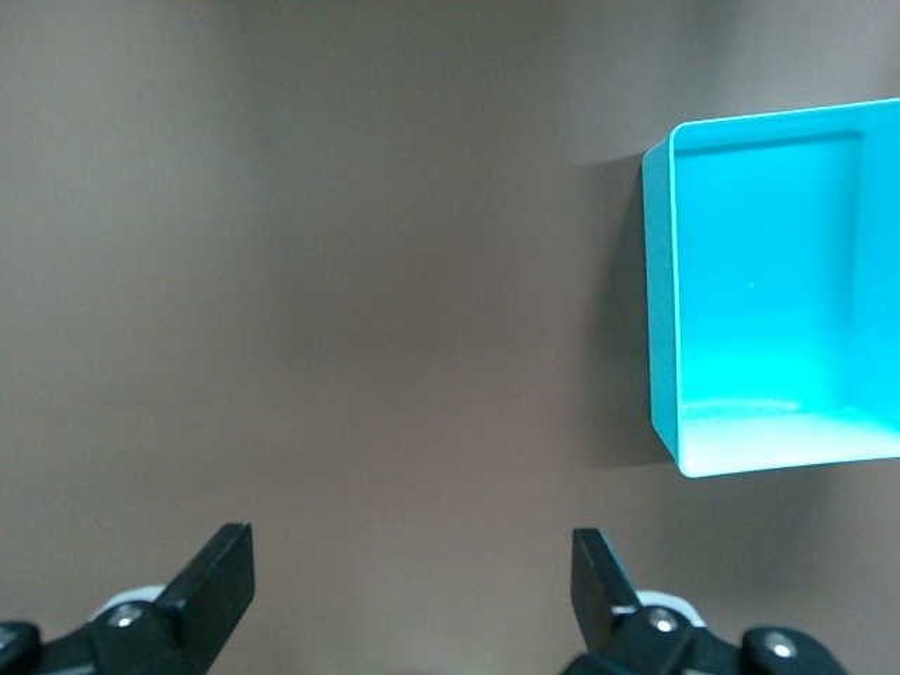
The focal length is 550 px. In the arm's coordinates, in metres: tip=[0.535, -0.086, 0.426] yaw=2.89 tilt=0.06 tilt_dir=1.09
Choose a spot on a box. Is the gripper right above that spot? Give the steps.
Box: pixel (663, 325)
Where the gripper would land: (444, 325)
Offset right in the picture: about 0.213 m
Offset up in the picture: about 0.005 m
Picture right, in the arm's axes = (cos(yaw), sin(yaw)) = (cos(2.89), sin(2.89)) = (-0.969, 0.249)
Picture up, in the arm's axes = (-sin(yaw), cos(yaw)) = (-0.249, -0.969)
Move = offset right * picture right + offset up * picture up = 0.213 * (-0.969, 0.249) + 0.005 * (-0.249, -0.969) = (-0.208, 0.048) m
Target = tip + move = (0.535, -0.086) + (-0.208, 0.048) = (0.327, -0.038) m
Distance to move = sqrt((-0.208)^2 + 0.048^2) = 0.213 m
Lined up (within 0.02 m)? 0.213 >= 0.02, so no
